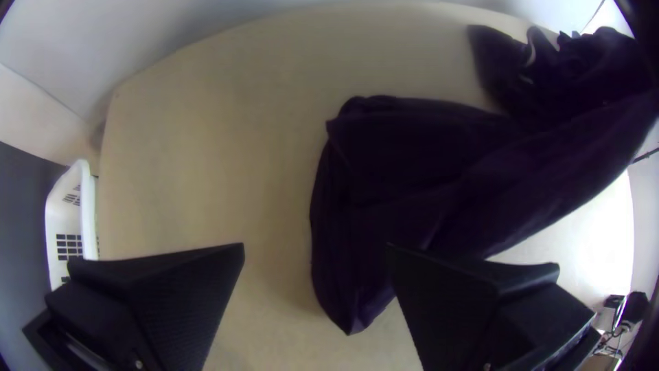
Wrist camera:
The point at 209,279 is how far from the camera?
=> 7.6 cm
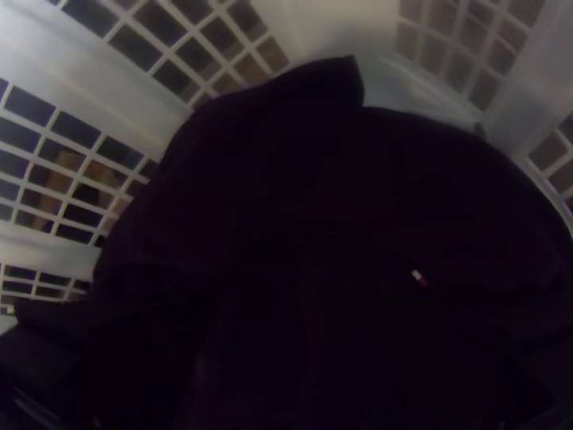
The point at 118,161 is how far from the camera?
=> 17.3 cm
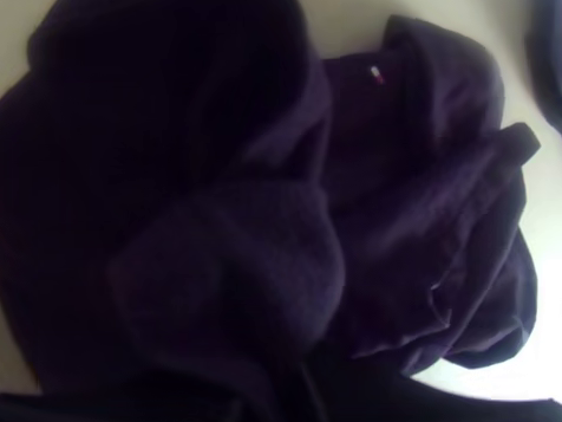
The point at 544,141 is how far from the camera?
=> 37.4 cm
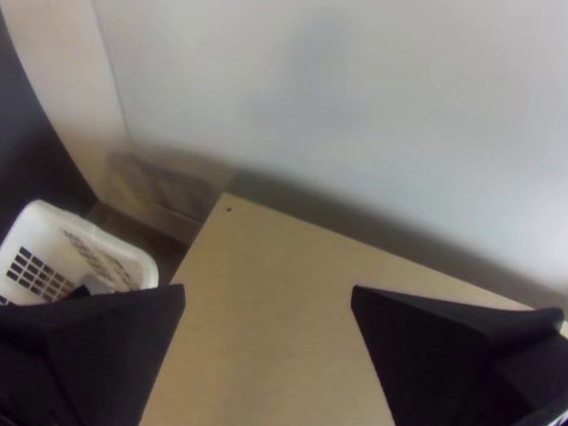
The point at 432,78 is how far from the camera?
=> 29.6 cm
